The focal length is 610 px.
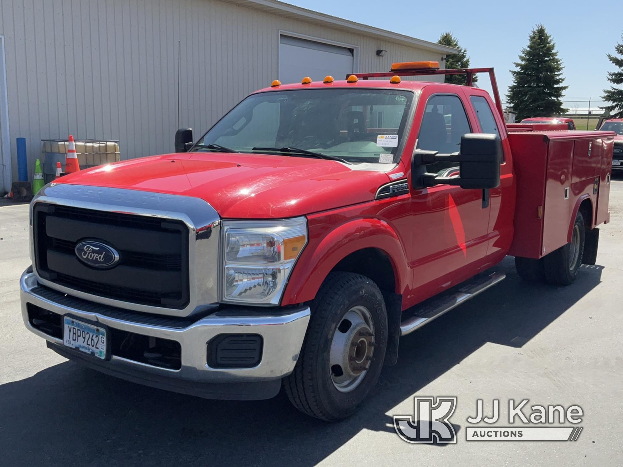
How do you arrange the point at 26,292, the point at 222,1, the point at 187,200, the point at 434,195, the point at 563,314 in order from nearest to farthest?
the point at 187,200 < the point at 26,292 < the point at 434,195 < the point at 563,314 < the point at 222,1

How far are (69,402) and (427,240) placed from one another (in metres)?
2.45

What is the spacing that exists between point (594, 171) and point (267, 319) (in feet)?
16.8

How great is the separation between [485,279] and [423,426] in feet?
6.86

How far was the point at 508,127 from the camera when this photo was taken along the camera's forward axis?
7.57 m

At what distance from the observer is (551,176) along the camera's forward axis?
5.44 metres

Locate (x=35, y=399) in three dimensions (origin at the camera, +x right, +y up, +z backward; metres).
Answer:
(-1.65, -1.00, -3.67)

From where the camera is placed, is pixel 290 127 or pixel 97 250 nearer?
pixel 97 250

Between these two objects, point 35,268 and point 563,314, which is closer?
point 35,268

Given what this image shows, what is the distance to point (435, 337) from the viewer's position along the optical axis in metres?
4.97

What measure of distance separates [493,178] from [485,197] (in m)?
1.19

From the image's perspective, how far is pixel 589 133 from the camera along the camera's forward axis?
21.1ft

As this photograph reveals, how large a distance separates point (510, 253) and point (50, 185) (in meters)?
3.89

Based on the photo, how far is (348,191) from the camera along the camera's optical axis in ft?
11.0

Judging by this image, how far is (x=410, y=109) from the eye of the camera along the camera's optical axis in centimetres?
416

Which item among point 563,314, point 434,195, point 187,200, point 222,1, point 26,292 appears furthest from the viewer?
point 222,1

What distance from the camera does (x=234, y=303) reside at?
293cm

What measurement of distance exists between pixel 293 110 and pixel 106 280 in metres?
2.00

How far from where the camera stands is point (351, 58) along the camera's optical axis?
64.6 feet

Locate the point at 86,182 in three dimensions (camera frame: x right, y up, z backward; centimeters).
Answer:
(-123, 28, -337)

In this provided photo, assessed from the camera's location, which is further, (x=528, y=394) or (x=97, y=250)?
(x=528, y=394)

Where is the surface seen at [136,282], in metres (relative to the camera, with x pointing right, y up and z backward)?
(-0.86, -0.24, -3.03)

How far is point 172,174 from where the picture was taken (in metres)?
3.40
